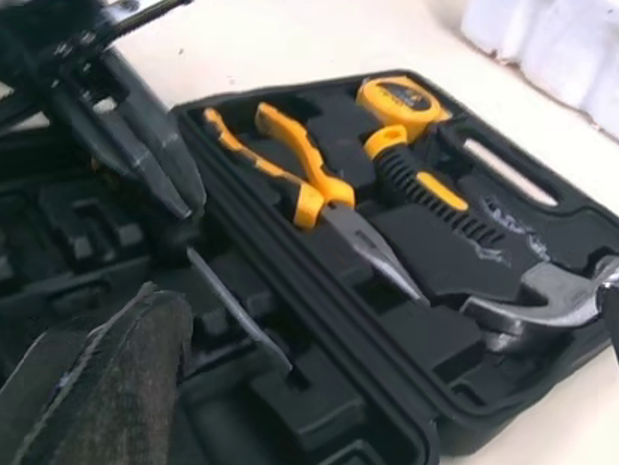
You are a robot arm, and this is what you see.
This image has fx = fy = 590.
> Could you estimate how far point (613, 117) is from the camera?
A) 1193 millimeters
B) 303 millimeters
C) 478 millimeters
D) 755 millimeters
C)
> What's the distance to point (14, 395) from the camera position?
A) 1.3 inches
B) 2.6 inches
B)
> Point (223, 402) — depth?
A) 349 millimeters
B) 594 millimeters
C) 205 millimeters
C)
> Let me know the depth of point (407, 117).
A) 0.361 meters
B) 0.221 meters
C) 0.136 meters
A)
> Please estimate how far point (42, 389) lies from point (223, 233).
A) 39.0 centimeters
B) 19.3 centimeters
B)
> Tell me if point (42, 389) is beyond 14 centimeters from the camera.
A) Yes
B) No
B)
